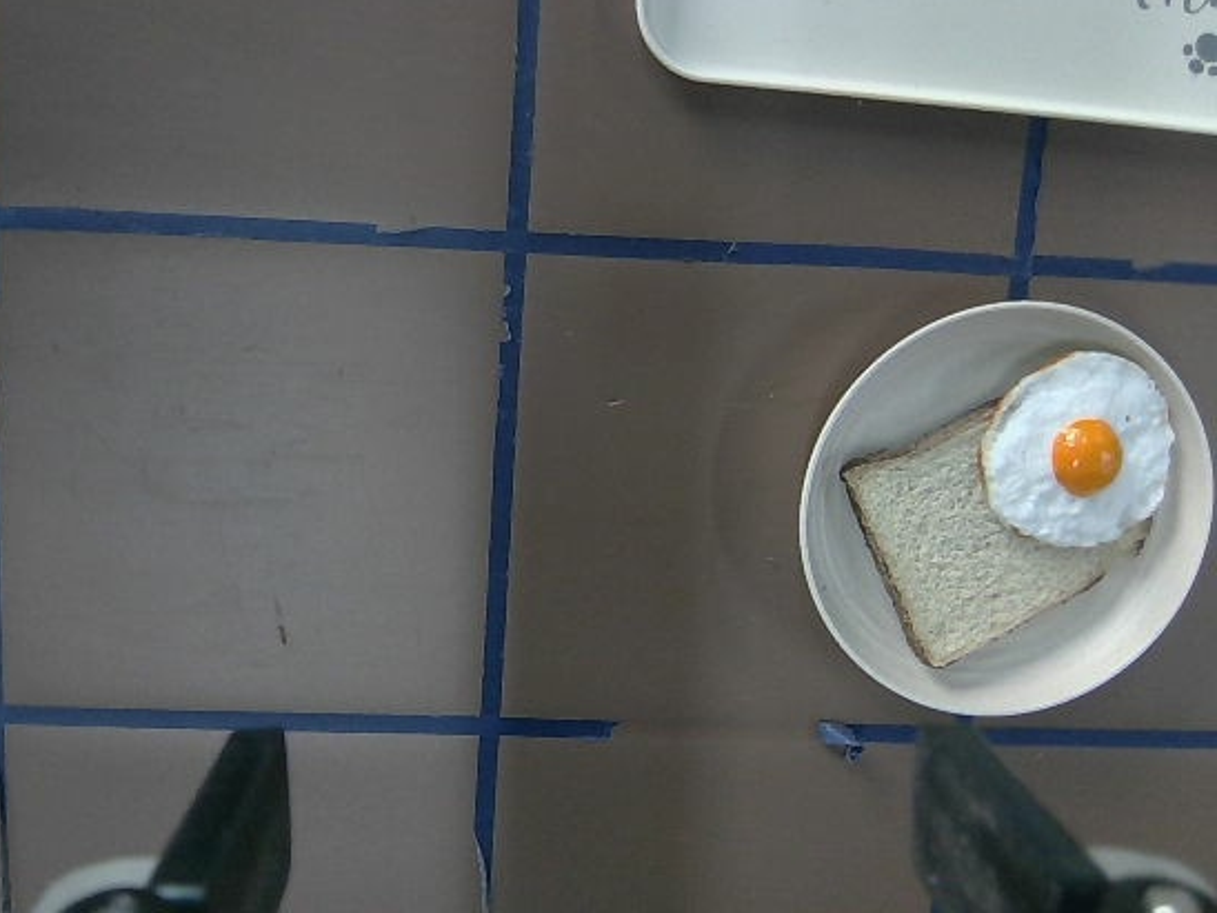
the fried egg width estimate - 0.082 meters.
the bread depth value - 0.488 meters.
